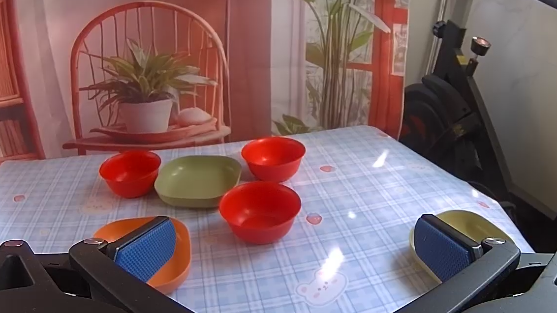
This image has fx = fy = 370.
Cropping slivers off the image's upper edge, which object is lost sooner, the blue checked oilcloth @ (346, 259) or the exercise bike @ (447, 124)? the exercise bike
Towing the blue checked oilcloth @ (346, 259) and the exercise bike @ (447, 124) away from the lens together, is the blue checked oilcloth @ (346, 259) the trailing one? yes
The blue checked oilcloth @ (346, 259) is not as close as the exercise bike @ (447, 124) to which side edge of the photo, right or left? right
